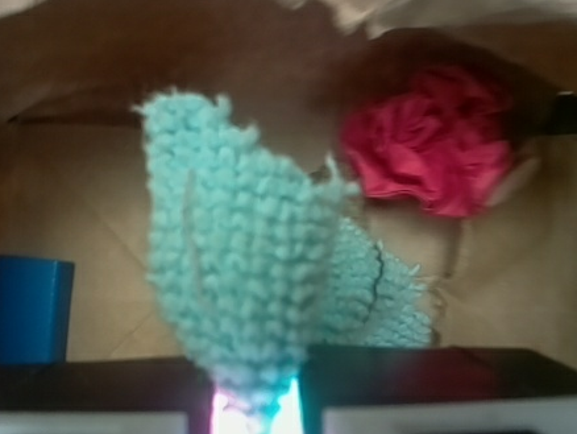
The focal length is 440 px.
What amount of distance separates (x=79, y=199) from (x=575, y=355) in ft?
0.733

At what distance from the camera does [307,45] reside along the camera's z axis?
0.541ft

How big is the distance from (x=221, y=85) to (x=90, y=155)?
0.066 meters

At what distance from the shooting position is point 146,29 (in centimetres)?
14.4

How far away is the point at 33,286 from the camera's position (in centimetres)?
16.8

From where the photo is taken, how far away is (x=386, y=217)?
194 mm

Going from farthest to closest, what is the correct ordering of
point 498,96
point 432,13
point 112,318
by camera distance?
point 112,318 → point 498,96 → point 432,13

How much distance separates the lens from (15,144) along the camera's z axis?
0.601 ft

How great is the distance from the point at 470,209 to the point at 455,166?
16 millimetres

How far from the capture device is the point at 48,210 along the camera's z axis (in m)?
0.184

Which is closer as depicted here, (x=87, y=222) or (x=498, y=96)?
(x=498, y=96)

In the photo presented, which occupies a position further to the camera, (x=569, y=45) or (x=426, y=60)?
(x=426, y=60)

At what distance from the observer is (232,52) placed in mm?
166

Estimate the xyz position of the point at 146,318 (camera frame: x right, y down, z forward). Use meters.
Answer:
(-0.060, 0.044, 0.181)

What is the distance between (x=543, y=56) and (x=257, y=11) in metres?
0.087

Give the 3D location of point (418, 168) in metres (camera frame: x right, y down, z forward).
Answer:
(0.045, -0.017, 0.156)

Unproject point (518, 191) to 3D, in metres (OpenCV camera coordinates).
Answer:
(0.097, -0.011, 0.189)

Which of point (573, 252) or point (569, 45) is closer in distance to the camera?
point (569, 45)

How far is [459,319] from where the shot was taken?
0.615ft

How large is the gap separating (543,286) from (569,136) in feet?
0.207

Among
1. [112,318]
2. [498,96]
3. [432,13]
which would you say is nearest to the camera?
[432,13]

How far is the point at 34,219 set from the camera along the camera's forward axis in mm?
183

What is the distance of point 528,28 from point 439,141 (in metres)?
0.048
